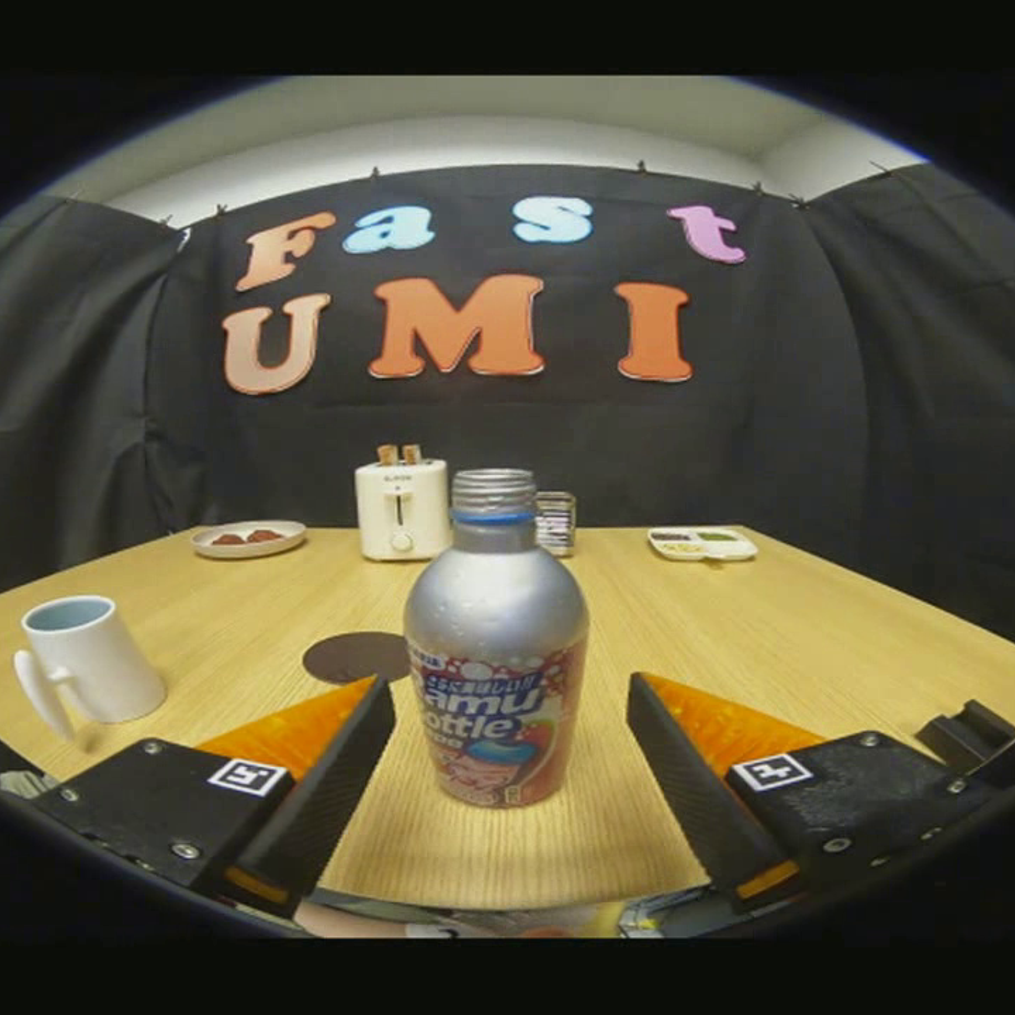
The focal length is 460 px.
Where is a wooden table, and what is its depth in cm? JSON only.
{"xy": [822, 635], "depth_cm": 35.5}
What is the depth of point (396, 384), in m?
0.85
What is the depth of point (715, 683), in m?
0.31
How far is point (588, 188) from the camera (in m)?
0.74
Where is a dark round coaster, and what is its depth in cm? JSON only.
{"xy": [354, 656], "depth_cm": 37.0}
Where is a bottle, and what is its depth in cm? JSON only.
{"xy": [496, 642], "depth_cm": 15.1}
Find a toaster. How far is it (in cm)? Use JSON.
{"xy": [402, 508], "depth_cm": 61.0}
